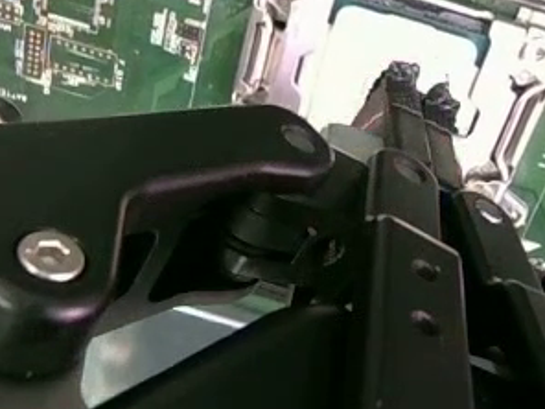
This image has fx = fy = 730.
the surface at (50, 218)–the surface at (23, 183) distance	0.6 centimeters
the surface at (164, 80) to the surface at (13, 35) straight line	4.6 centimeters
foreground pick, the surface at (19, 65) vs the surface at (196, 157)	The surface at (196, 157)
